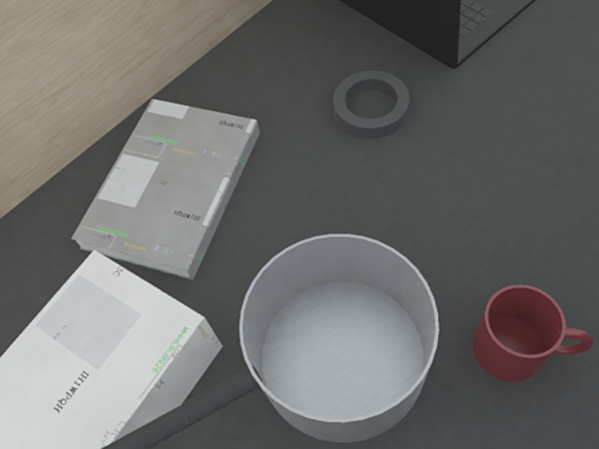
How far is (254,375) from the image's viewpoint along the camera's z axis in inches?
23.11

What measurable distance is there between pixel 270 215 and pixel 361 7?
1.313 ft

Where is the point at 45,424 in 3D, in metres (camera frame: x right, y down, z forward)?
(-0.254, 0.200, 0.603)

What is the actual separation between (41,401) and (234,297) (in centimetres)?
24.7

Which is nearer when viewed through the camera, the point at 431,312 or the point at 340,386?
the point at 431,312

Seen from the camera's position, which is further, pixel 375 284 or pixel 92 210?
pixel 92 210

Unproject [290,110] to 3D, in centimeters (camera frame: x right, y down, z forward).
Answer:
(-1.3, -17.1, 90.4)

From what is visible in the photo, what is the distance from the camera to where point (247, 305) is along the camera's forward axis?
63.2 cm

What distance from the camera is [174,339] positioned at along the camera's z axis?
63.6cm

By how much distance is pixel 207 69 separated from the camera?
37.97 inches

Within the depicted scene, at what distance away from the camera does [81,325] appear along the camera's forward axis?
65.4cm

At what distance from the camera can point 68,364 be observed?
24.92 inches

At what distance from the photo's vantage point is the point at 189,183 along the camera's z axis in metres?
0.818

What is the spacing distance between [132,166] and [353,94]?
1.115ft

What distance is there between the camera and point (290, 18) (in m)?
1.006

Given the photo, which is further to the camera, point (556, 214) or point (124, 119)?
point (124, 119)

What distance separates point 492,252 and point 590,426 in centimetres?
22.3
